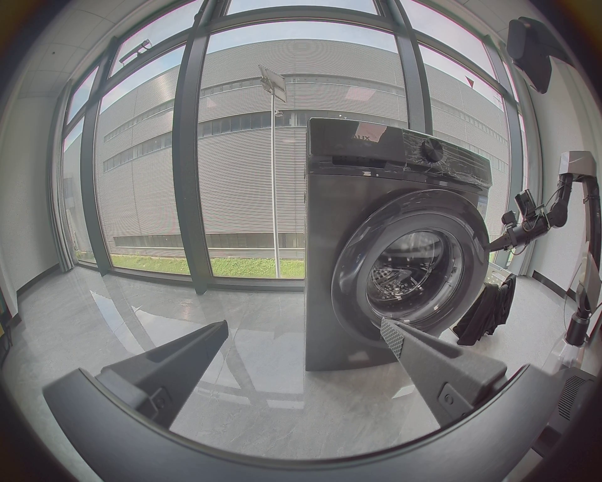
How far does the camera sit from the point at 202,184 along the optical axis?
3.110 feet

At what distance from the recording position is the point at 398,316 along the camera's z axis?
439 millimetres

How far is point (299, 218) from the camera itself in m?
1.02

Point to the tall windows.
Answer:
(237, 157)

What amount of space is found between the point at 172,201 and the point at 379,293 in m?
1.37

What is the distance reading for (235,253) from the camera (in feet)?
3.62

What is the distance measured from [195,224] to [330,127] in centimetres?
100.9

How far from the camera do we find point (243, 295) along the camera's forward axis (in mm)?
1058

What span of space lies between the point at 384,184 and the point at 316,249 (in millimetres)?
209

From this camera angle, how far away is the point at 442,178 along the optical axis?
0.30 m

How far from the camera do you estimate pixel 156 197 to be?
965 millimetres

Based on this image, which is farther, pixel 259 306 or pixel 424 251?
pixel 259 306

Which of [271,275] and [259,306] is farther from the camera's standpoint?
[271,275]

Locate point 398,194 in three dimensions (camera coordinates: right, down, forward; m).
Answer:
(0.219, -0.103, 0.323)

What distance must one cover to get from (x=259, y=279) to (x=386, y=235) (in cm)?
100.3

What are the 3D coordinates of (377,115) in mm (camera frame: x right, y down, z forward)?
(479, -780, 803)

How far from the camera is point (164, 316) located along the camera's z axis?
0.77 metres

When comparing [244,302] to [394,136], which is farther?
[244,302]
